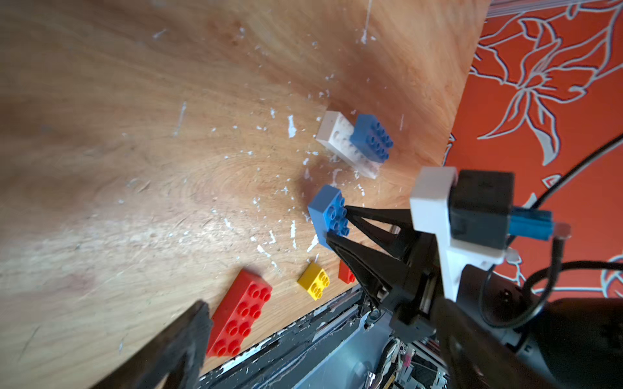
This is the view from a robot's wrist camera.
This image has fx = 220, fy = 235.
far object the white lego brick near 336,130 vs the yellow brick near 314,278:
the yellow brick
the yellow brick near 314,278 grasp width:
3 cm
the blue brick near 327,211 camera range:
21 cm
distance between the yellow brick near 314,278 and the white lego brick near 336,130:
17 cm
